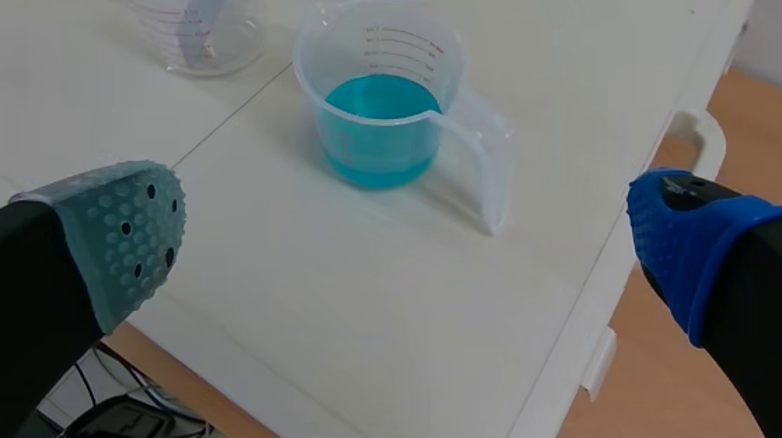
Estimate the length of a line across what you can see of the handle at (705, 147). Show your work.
Physical size ≈ 5.0 cm
Opposite edges: (683, 111), (718, 168)
Apparent size = sqrt((718 - 683)^2 + (168 - 111)^2) = 67 px
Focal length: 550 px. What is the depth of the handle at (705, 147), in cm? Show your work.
Distance = focal length * physical size / apparent size = 550 * 5.0 / 67 = 41.0 cm
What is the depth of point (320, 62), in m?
0.326
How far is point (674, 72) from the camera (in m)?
0.435
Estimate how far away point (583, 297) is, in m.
0.326
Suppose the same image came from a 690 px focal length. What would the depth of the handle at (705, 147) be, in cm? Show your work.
Distance = focal length * physical size / apparent size = 690 * 5.0 / 67 = 51.5 cm
